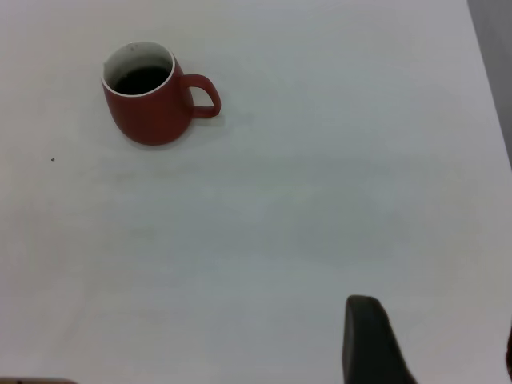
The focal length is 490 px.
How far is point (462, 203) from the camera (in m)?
0.468
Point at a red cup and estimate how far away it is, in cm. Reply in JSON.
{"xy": [154, 118], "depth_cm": 46.7}
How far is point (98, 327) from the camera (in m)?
0.423
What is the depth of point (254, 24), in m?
0.585
